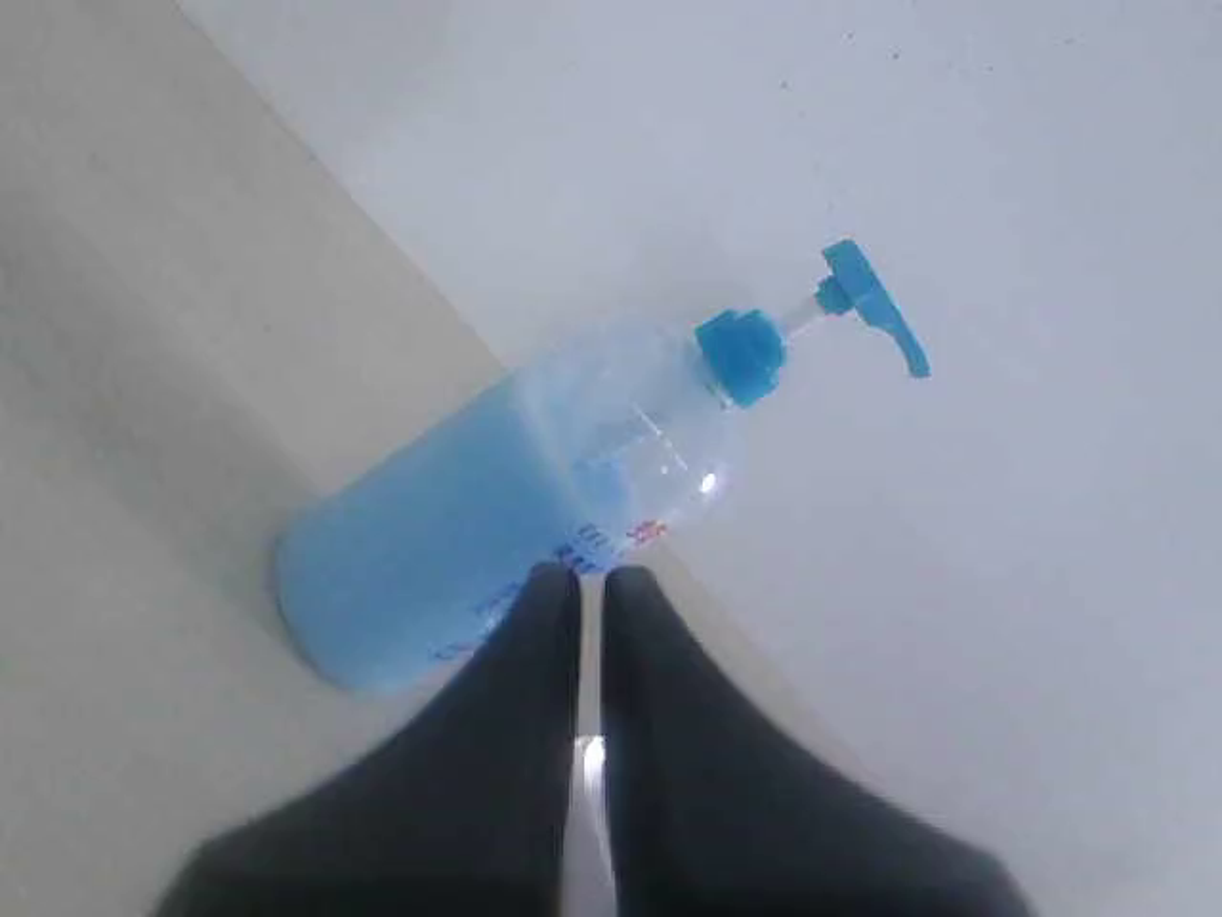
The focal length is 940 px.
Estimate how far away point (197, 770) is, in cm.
31.1
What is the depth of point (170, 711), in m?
0.315
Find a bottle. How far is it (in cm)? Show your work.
Position in the image: (501, 516)
Edge pixels: (288, 634), (877, 278)
Apparent span = √((877 - 288)² + (634 - 278)²) = 688 px
Real span ≈ 26.7 cm
Depth = focal length × real span / apparent span = 940 × 26.7 / 688 = 36.5 cm
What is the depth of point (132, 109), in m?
0.500
